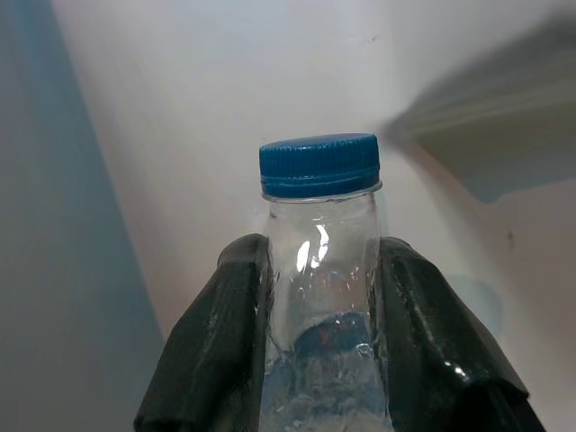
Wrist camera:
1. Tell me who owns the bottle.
I can't tell who owns the bottle from the photo.
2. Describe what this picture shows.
Two dark gripper fingers hold a clear plastic bottle with a blue cap above a pale surface.
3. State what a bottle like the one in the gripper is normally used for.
It is normally used for holding and carrying a drink such as water.
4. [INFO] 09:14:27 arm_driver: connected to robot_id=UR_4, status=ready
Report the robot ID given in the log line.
The robot ID is UR_4.
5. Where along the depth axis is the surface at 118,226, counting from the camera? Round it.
11 cm.
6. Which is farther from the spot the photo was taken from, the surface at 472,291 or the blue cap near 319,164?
The surface at 472,291.
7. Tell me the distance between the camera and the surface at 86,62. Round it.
10 cm.
